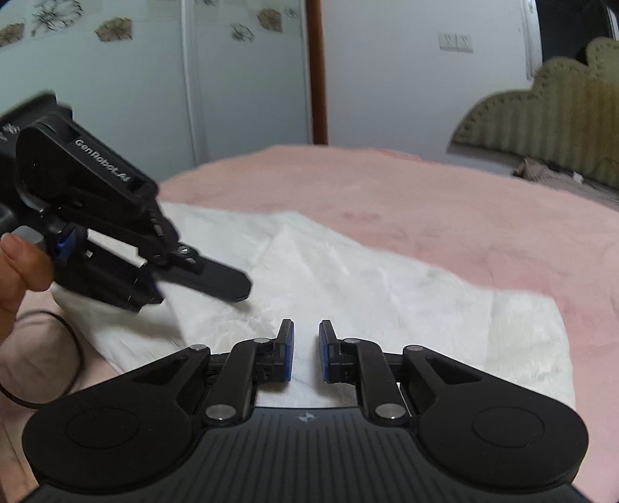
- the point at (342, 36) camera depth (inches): 55.5
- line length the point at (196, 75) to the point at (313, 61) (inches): 36.7
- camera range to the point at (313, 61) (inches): 61.9
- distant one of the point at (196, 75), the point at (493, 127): point at (493, 127)
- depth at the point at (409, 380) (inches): 3.3
